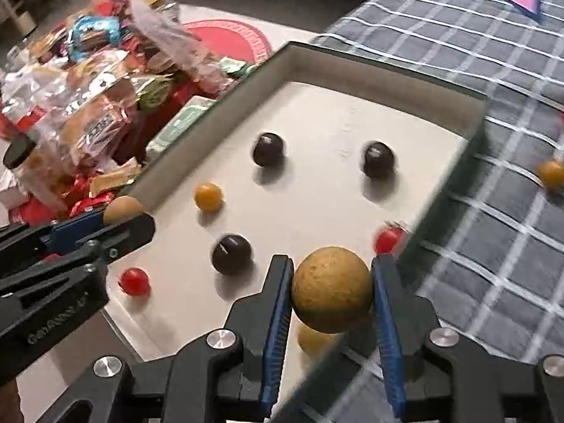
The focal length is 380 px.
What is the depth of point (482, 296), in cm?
20.9
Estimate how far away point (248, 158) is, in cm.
31.6
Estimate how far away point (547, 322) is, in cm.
18.7
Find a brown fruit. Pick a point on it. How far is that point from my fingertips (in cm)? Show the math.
Where the fingertips would meet: pixel (332, 276), depth ≈ 12.9 cm
Brown fruit: pixel (330, 286), depth ≈ 10.4 cm
Forward = object depth - fingertip depth = 10.4 - 12.9 = -2.5 cm
Right of the fingertips ≈ -0.1 cm
Down from the fingertips ≈ -0.4 cm
Straight-line distance = sqrt(forward^2 + right^2 + down^2) = sqrt((-2.5)^2 + (-0.1)^2 + (-0.4)^2) = 2.5 cm
